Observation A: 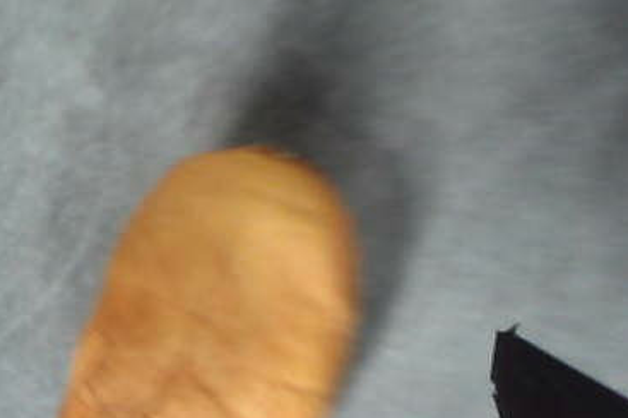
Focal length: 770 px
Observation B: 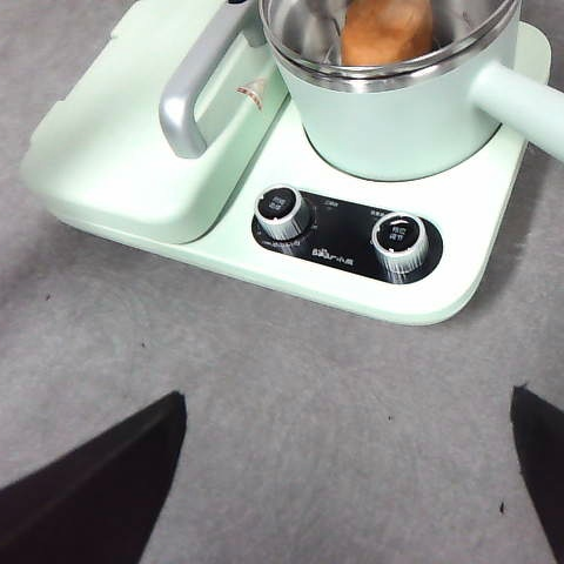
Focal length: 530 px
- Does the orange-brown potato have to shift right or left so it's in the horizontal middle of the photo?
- Left
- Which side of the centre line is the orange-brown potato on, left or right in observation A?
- Left
